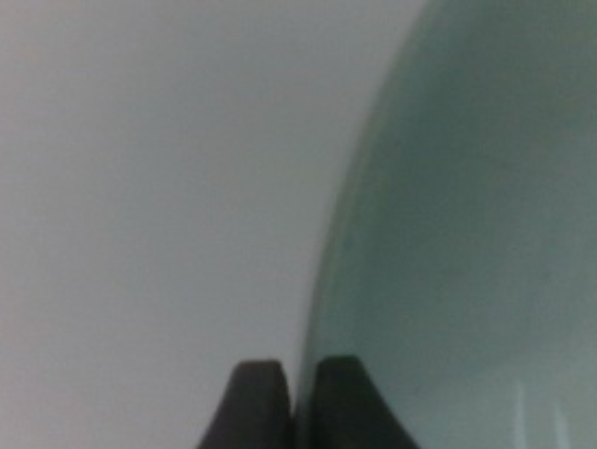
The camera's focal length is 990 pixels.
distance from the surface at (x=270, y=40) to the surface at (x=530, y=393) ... 16.7 cm.
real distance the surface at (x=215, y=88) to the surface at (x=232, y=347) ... 7.4 cm.
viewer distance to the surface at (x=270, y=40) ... 29.0 cm.
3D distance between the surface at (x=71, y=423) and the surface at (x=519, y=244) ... 15.9 cm.
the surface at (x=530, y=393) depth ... 15.0 cm.
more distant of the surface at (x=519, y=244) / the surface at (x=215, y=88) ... The surface at (x=215, y=88).
